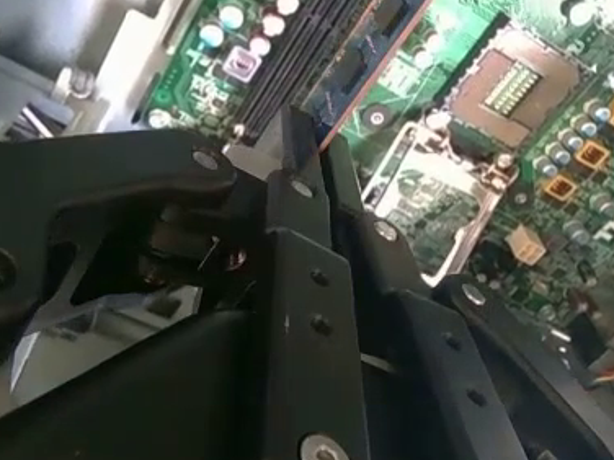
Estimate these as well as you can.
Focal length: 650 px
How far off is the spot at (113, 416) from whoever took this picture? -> About 6.7cm
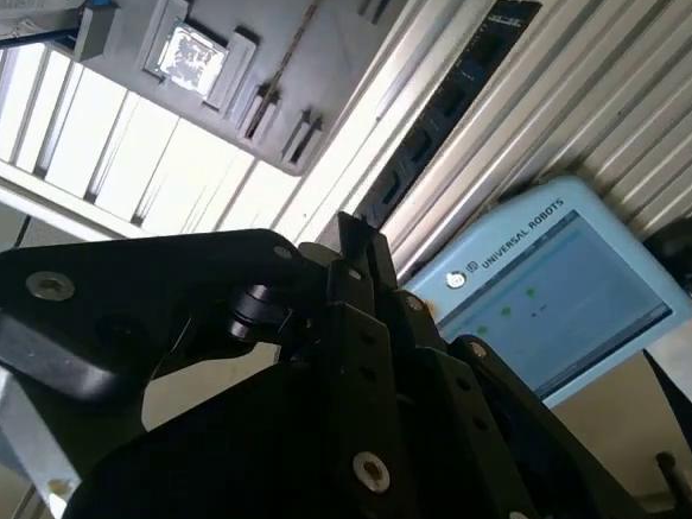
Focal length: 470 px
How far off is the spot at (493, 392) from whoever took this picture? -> About 10.4cm
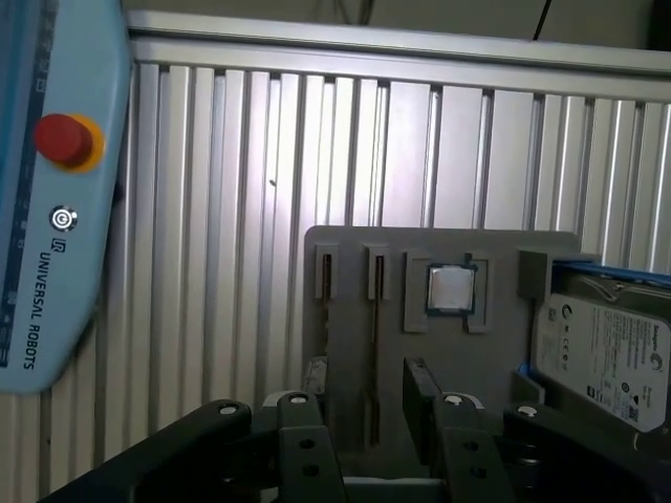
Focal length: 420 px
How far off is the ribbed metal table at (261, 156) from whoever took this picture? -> About 30.1cm
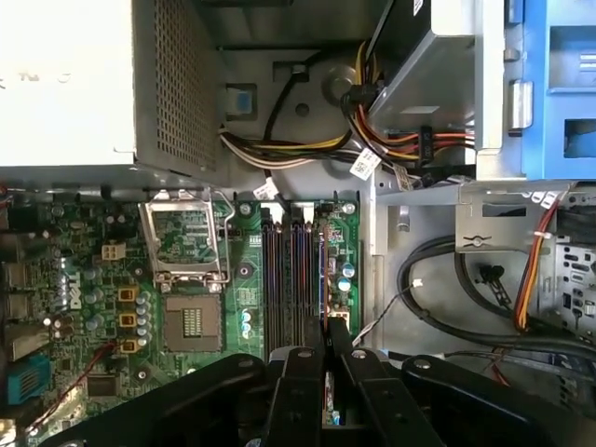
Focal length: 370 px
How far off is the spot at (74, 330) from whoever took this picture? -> About 26.0cm
